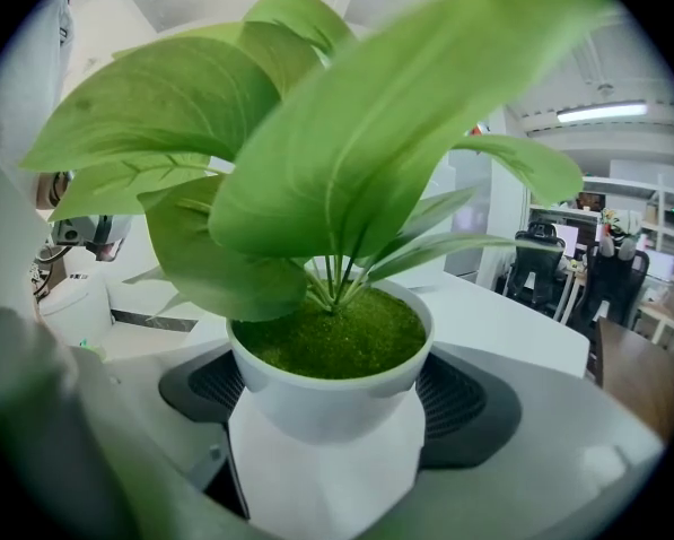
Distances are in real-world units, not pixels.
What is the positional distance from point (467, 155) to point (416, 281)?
754 mm

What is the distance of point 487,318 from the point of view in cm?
22.9

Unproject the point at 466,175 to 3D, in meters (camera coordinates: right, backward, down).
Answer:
(0.596, -0.612, -0.421)

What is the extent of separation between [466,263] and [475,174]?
0.453 metres

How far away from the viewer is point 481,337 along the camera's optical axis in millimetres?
186

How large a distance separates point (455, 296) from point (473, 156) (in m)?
0.775

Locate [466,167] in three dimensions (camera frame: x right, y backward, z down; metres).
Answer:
(0.596, -0.600, -0.456)

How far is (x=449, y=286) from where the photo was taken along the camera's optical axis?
14.18 inches

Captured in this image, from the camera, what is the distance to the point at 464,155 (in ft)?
1.888

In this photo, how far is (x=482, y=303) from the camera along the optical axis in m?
0.277

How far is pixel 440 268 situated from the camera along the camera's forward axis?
0.335 metres

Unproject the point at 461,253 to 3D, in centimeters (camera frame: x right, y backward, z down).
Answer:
(61.4, -74.3, -7.5)

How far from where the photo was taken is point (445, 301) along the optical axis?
0.947ft

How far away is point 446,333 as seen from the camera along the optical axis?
198 millimetres

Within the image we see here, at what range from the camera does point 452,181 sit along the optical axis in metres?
0.277

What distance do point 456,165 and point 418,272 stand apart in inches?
24.71
